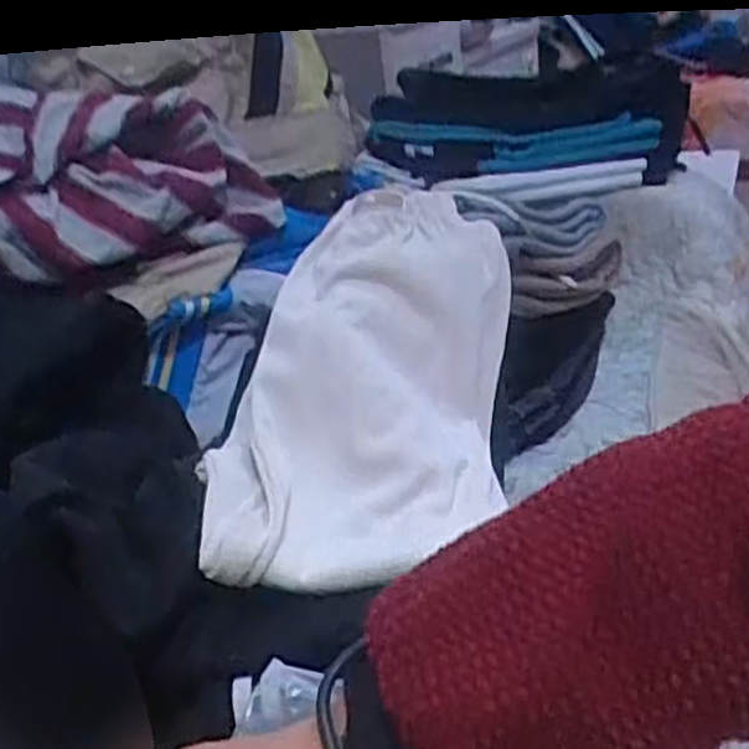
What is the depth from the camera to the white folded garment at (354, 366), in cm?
67.4
